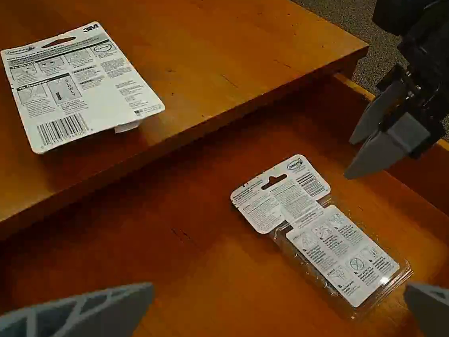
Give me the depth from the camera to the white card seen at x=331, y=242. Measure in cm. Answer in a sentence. The white card seen at x=331, y=242 is at a depth of 36.8 centimeters.
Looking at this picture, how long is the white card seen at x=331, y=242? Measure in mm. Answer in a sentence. The physical length of the white card seen at x=331, y=242 comes to roughly 89 millimeters.
